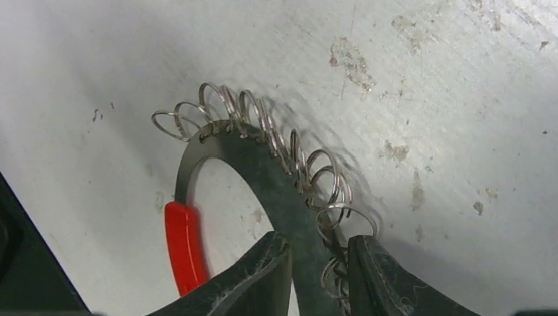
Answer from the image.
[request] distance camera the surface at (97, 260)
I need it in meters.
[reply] 0.265
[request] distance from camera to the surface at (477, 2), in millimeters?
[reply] 127
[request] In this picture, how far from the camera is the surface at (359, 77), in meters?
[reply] 0.153
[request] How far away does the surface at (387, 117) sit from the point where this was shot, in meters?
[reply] 0.148
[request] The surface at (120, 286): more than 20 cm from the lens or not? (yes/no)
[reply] yes
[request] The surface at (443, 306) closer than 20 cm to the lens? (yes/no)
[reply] yes
